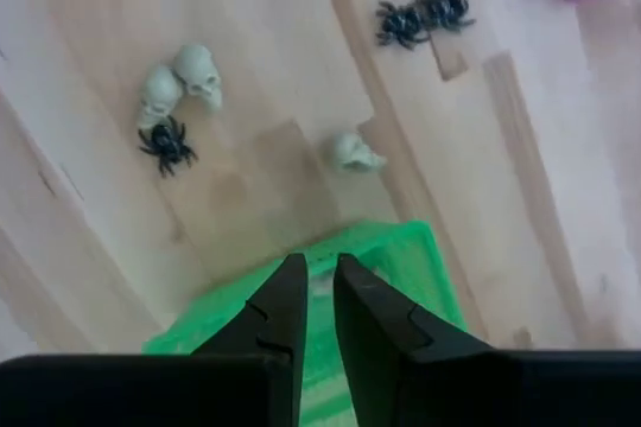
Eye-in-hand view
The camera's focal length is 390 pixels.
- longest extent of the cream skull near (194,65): 34 mm
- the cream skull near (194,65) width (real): 18 mm
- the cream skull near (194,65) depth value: 193 mm
